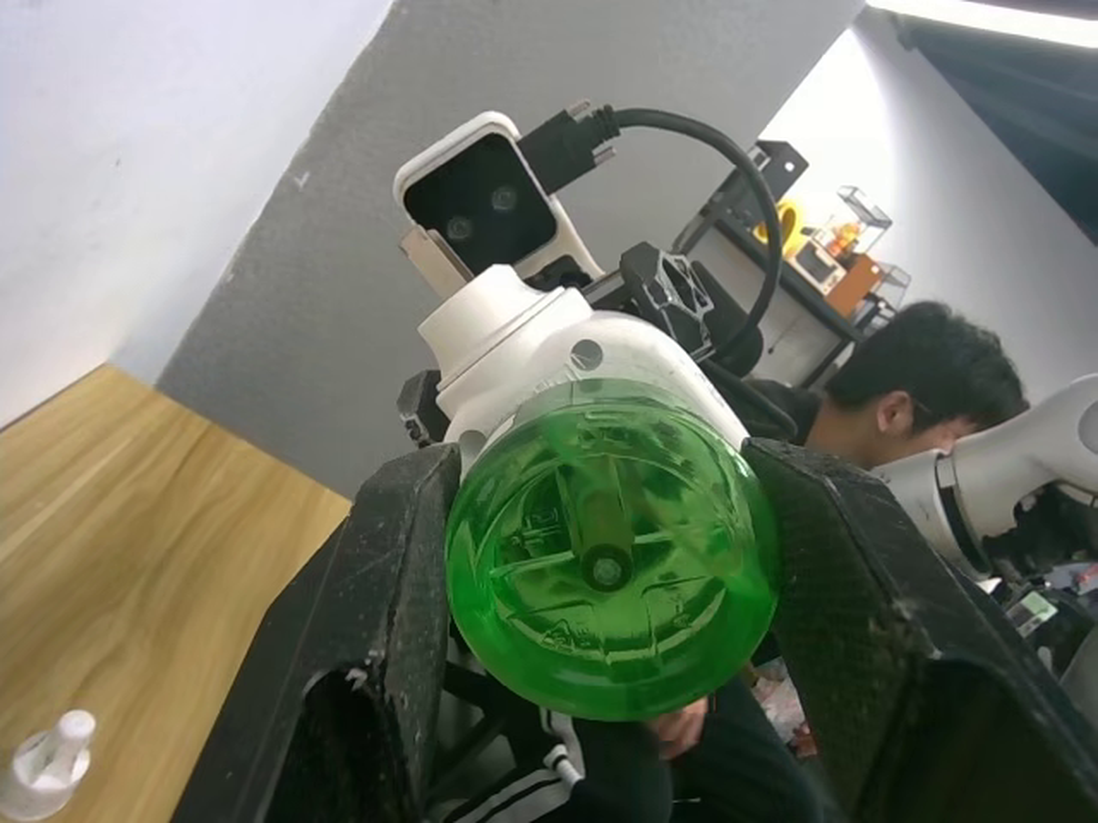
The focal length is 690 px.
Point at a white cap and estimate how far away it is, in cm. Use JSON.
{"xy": [47, 770], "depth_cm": 24.7}
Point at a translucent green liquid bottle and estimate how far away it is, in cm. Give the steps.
Location: (611, 544)
Endpoints: (485, 454), (740, 665)
Apparent span = √((740 - 485)² + (665 - 454)²) = 331 px
Physical span ≈ 4.4 cm
Distance = focal length · physical span / apparent span = 690 · 4.4 / 331 = 9.2 cm
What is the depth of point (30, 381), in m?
0.378
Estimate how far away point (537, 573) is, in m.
0.093
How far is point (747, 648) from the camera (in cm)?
8.9
